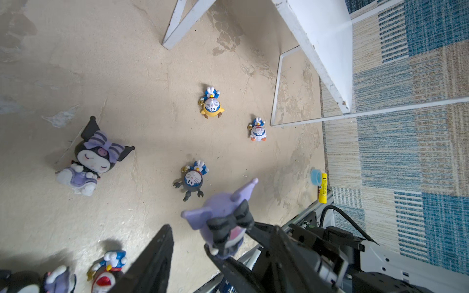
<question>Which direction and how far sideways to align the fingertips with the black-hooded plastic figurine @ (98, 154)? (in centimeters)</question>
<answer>12 cm to the left or so.</answer>
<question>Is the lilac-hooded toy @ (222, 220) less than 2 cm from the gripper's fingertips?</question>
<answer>Yep</answer>
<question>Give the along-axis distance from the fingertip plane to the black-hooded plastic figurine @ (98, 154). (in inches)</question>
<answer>The black-hooded plastic figurine @ (98, 154): 3 in.</answer>
